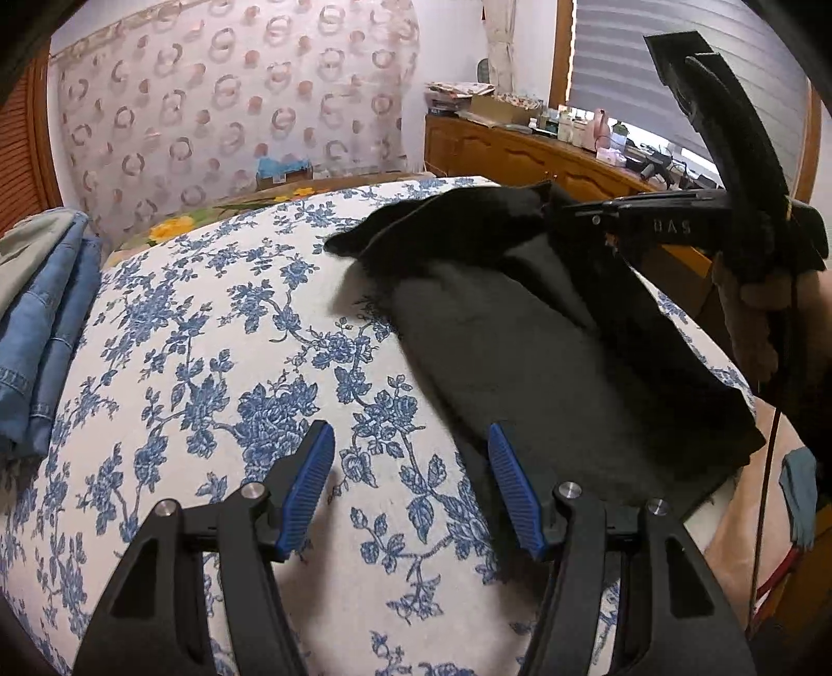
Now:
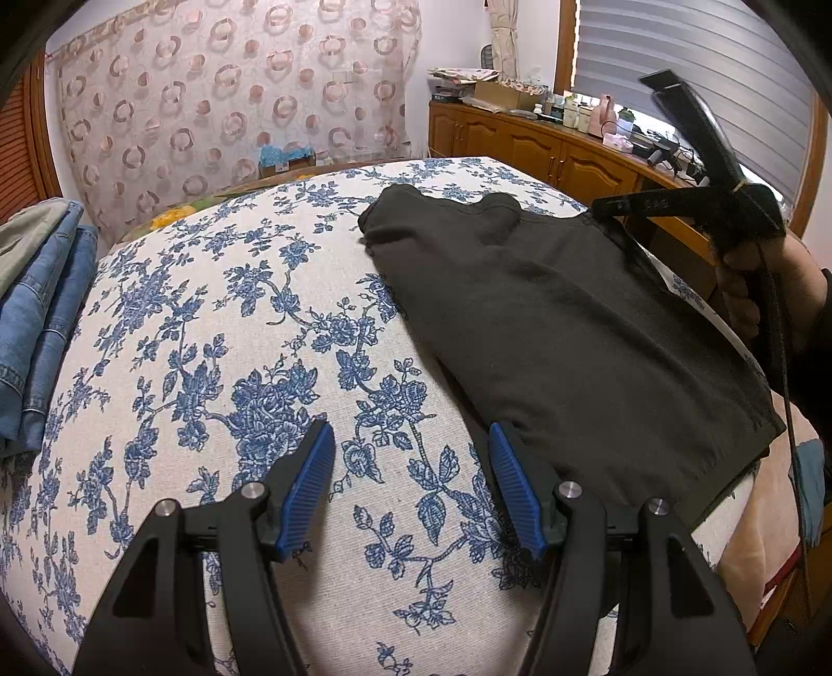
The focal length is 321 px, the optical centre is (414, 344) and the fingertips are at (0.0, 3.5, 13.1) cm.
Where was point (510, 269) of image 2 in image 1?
[502, 288]
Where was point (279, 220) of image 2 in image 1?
[279, 239]
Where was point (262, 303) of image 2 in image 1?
[265, 321]
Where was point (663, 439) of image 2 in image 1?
[636, 449]
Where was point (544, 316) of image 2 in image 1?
[532, 334]
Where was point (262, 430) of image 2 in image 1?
[266, 439]
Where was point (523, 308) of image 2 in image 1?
[513, 327]
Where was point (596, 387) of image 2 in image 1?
[572, 402]
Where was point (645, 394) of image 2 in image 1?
[619, 408]
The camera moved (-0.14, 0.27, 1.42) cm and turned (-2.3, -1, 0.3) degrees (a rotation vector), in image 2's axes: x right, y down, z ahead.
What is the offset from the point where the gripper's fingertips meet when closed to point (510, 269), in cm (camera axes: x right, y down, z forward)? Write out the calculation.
Same point in image 1: (502, 288)
Lens distortion: small
Corrected for the turn = (502, 288) rotated by (2.3, 1, -0.3) degrees = (508, 274)
Shift in y = 274 - 269 = 5 px, too small to triangulate
Estimated depth ≈ 17.2 cm
Right of the camera ≈ 5.5 cm
Down from the camera ≈ -4.3 cm
Offset = (right, down, depth) - fingertips = (5.5, -4.3, 17.2) - (0.0, 3.5, 13.1) = (5.5, -7.8, 4.1) cm
Between the fingers? no
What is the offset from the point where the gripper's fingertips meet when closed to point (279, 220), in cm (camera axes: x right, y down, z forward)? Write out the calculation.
Same point in image 1: (279, 239)
Lens distortion: too large to triangulate
Estimated depth ≈ 24.8 cm
Right of the camera ≈ -11.8 cm
Down from the camera ≈ -10.9 cm
Offset = (right, down, depth) - fingertips = (-11.8, -10.9, 24.8) - (0.0, 3.5, 13.1) = (-11.8, -14.4, 11.7) cm
Between the fingers? no
